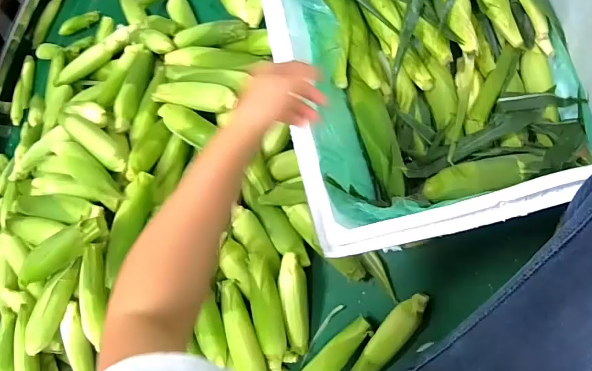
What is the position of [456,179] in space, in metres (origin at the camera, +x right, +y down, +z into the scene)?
(0.254, -0.011, 0.635)

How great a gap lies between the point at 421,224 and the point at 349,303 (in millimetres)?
410

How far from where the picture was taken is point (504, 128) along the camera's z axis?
0.629 meters

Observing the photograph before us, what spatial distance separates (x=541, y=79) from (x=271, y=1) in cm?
45.9

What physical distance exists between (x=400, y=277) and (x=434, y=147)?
266 millimetres

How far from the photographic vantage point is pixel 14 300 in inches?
28.97

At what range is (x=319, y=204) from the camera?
0.523 m

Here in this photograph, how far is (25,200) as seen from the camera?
792 millimetres

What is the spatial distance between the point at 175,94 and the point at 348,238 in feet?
1.762

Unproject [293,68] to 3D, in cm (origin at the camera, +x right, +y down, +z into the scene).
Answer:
(-0.5, -13.2, 46.4)

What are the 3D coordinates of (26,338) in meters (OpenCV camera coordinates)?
(-0.544, 0.287, 0.669)

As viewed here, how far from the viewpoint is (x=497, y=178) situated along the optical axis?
601 millimetres

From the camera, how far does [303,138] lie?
1.755 feet

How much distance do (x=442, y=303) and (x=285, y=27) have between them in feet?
1.876

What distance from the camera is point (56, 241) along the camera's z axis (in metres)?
0.657

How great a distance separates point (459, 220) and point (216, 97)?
1.747 ft

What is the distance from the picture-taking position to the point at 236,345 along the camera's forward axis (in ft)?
2.529

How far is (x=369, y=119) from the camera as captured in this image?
26.59 inches
